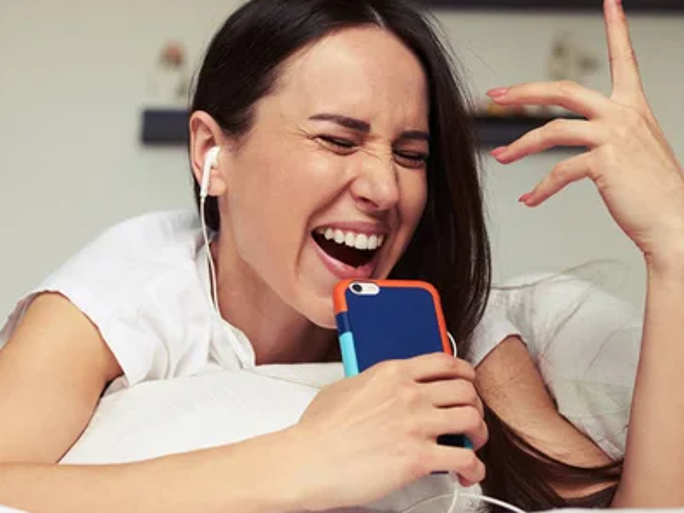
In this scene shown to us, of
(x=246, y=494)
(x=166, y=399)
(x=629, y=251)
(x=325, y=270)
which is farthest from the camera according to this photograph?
(x=629, y=251)

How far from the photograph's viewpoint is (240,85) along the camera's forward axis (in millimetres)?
1100

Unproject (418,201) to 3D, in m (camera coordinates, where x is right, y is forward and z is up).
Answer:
(0.08, 1.04, 0.06)

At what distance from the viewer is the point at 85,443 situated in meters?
0.85

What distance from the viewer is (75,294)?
0.95m

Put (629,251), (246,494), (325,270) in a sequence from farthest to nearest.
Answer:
(629,251)
(325,270)
(246,494)

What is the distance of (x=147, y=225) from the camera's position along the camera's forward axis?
3.81ft

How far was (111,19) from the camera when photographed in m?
2.33

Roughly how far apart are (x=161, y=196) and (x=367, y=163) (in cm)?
138

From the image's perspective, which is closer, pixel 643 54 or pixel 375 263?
pixel 375 263

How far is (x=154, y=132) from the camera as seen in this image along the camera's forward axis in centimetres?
225

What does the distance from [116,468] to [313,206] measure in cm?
38

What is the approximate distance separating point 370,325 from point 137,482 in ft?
0.88

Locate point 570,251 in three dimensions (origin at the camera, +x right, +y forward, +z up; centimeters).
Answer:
(55, 233, 1)

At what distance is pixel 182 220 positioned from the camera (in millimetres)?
1228

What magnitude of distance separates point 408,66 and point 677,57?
63.9 inches

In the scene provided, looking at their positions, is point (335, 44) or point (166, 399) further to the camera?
point (335, 44)

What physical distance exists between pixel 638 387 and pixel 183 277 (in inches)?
19.6

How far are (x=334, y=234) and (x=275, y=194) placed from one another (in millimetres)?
75

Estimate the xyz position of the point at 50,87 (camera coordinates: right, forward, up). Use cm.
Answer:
(-70, 229, 41)

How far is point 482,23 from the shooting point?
7.93 ft

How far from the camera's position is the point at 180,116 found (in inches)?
87.7
